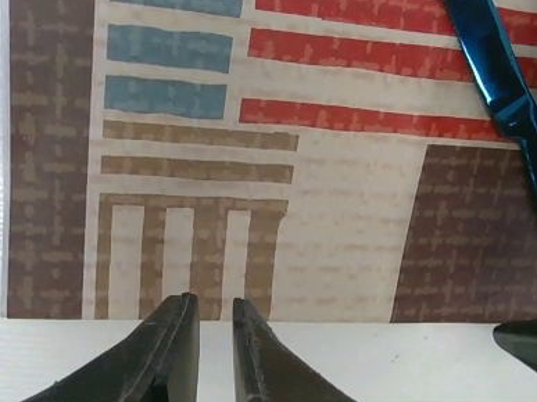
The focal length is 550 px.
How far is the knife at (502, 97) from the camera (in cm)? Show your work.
Real span ≈ 1.8 cm
Endpoints: (486, 104), (526, 87)
Span in pixels = √((526 - 486)² + (104 - 87)²) = 43 px
Depth = focal length · real span / span in pixels = 550 · 1.8 / 43 = 23.0 cm
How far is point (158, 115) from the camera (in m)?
0.207
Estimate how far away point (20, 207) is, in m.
0.207
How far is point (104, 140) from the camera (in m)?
0.206
